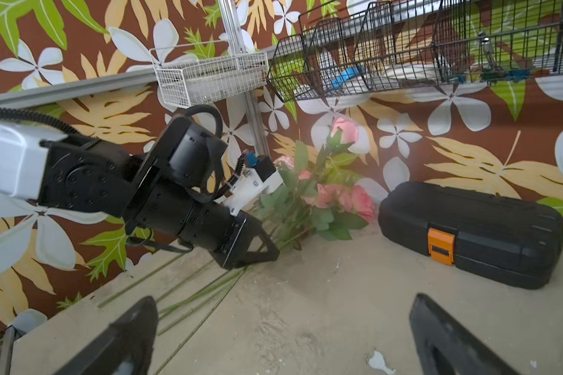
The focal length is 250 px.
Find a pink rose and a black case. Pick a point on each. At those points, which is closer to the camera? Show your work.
Pink rose: pixel (362, 202), depth ≈ 58.6 cm
Black case: pixel (508, 232), depth ≈ 36.4 cm
Compare the depths: 36.4 < 58.6
Closer to the camera: black case
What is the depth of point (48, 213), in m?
0.554
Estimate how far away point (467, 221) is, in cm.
40.4
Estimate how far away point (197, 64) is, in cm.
73.3
